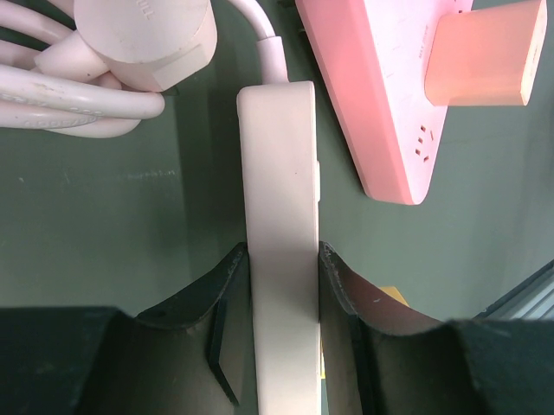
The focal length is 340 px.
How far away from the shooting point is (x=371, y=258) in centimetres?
22.7

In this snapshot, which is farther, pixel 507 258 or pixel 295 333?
pixel 507 258

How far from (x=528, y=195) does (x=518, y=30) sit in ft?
0.986

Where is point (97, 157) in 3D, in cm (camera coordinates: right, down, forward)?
(-6.7, -1.8, 12.2)

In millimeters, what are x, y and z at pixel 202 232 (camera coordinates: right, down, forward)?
(-35, 11, 151)

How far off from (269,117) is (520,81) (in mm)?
113

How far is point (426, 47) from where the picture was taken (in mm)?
161

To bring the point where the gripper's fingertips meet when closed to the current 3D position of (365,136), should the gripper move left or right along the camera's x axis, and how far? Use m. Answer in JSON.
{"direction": "right", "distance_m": 0.041}

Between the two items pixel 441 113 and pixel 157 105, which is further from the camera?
pixel 441 113

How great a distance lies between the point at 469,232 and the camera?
12.03 inches

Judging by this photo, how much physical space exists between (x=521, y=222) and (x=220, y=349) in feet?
1.357

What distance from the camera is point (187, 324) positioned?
0.202 ft

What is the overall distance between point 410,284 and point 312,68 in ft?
0.587

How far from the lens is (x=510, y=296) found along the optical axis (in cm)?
39.8

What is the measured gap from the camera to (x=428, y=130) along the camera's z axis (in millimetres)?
182

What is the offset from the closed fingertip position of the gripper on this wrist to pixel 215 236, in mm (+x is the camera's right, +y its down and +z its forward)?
(-31, -6, 6)

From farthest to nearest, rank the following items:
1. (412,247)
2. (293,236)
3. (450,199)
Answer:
(450,199) > (412,247) > (293,236)

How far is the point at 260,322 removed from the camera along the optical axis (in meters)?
0.132

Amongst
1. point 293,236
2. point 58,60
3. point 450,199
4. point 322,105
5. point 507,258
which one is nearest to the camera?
point 58,60

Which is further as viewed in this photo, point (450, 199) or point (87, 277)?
point (450, 199)

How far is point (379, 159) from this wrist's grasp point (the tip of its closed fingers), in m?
0.072

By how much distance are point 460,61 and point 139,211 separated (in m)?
0.158

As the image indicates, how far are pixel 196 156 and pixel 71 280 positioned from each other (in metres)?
0.067

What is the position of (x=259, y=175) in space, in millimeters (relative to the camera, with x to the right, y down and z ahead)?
(-8, -11, 120)

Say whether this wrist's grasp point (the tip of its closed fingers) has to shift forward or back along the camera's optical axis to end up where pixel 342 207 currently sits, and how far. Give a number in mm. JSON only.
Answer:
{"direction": "forward", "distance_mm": 52}

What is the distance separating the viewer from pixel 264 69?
122 millimetres

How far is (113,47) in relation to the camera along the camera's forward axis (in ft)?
0.284
